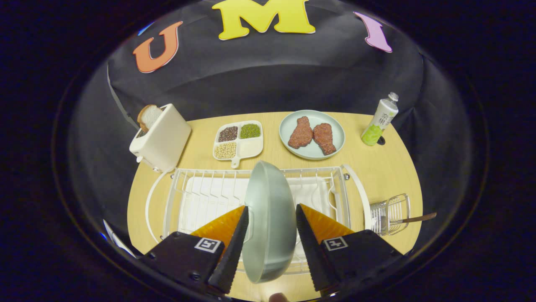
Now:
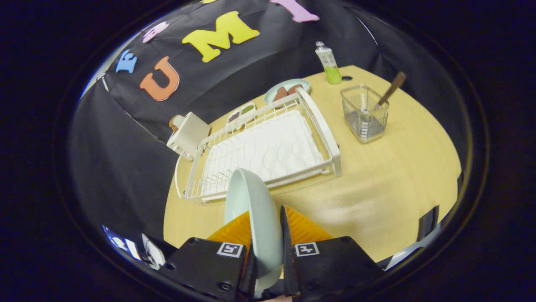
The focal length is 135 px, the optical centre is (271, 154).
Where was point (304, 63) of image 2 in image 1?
[339, 90]
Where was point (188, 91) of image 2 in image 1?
[179, 70]
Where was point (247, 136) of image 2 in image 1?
[244, 183]
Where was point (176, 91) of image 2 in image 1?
[165, 66]
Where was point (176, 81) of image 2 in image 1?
[172, 53]
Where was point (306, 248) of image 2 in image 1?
on the gripper
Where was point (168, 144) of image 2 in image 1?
[132, 149]
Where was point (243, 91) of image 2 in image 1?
[248, 94]
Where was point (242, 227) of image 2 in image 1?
on the gripper
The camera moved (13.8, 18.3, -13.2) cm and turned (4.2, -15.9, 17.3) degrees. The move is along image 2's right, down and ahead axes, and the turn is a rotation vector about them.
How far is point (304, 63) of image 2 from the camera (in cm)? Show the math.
In image 1: (339, 90)
Lens distortion: too large to triangulate
Depth ≈ 56.1 cm
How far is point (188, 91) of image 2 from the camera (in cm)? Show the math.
In image 1: (179, 70)
Lens distortion: too large to triangulate
Depth ≈ 61.5 cm
